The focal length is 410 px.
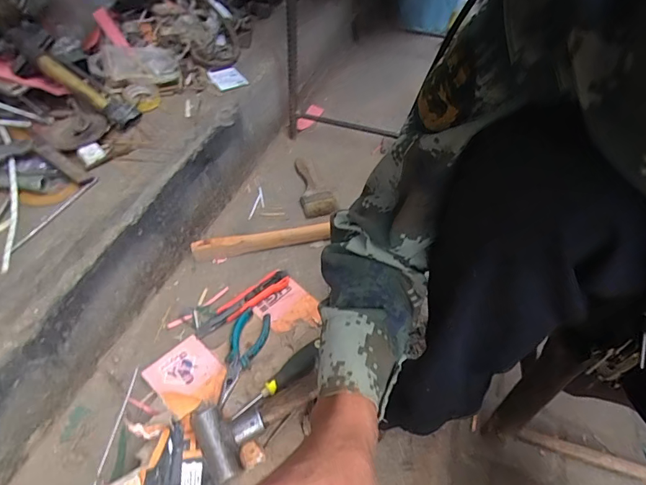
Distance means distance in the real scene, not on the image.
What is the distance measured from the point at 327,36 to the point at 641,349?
1.044m

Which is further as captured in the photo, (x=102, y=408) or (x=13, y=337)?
(x=102, y=408)

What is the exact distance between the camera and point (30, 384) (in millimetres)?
500

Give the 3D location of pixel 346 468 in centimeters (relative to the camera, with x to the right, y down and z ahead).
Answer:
(1.5, 14.3, 25.8)

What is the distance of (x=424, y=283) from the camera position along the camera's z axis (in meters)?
0.395

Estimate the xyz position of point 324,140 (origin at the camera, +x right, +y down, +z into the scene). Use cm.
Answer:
(0.4, -26.4, 106.0)

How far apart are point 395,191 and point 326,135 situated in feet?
2.429

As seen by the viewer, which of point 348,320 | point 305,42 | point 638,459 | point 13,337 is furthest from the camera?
point 305,42

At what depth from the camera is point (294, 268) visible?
2.497 ft

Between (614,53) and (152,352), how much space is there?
65.3cm

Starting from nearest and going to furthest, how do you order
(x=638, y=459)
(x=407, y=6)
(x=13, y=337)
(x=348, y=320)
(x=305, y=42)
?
(x=348, y=320) → (x=13, y=337) → (x=638, y=459) → (x=305, y=42) → (x=407, y=6)

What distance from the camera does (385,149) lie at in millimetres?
1009

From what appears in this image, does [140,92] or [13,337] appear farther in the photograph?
[140,92]

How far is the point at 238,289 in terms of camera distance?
71.5 cm

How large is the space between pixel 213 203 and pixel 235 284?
18.6 cm

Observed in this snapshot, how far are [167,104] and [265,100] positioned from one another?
212 mm

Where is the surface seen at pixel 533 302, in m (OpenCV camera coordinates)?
(0.151, 0.043, 0.293)

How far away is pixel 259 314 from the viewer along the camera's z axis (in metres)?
0.691

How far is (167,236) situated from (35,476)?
36.7 centimetres

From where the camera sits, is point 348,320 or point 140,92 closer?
point 348,320

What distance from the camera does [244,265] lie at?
2.507 feet

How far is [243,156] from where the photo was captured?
0.882 m

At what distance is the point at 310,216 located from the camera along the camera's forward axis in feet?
2.761
